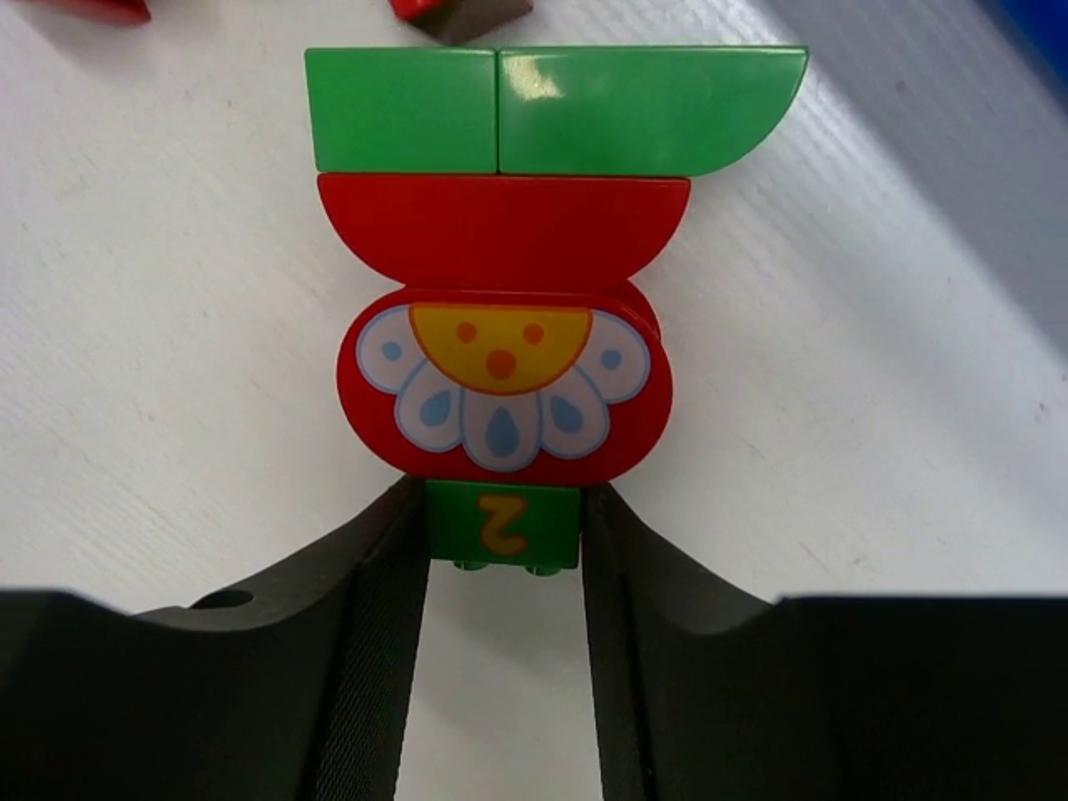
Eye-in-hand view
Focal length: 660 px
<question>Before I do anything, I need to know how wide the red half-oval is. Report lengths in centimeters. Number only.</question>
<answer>1.9</answer>
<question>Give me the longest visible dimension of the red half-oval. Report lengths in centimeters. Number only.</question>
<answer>5.8</answer>
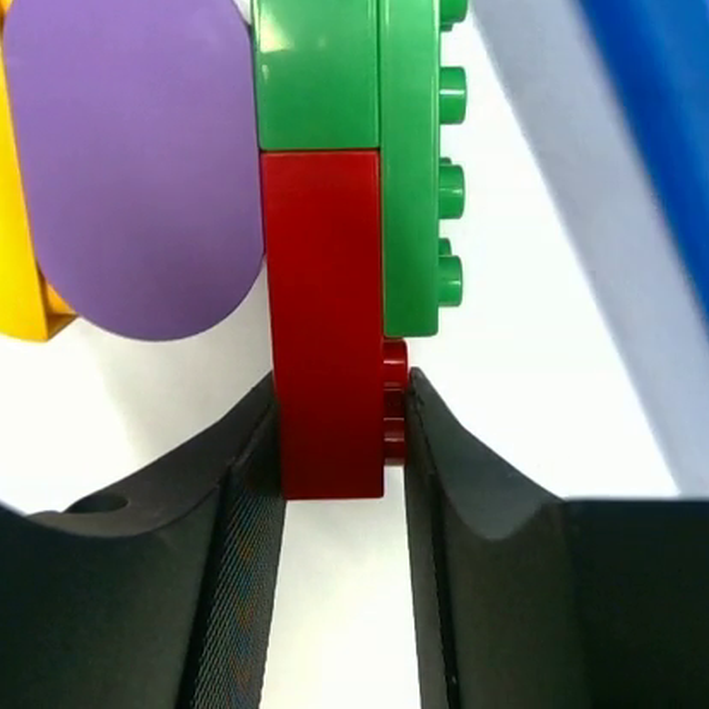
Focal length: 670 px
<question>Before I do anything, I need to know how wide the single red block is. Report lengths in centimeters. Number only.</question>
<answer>1.9</answer>
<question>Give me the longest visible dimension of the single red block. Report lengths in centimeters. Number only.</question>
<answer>6.2</answer>
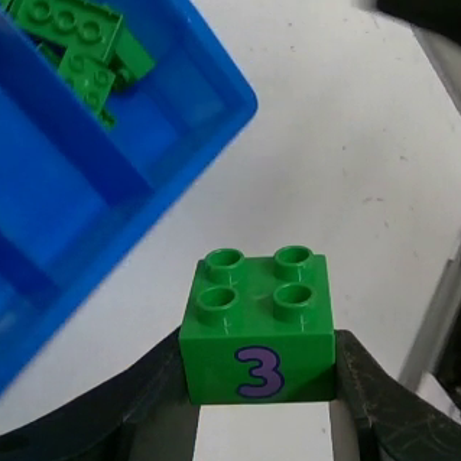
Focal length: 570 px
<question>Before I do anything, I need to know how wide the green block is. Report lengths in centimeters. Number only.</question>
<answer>3.2</answer>
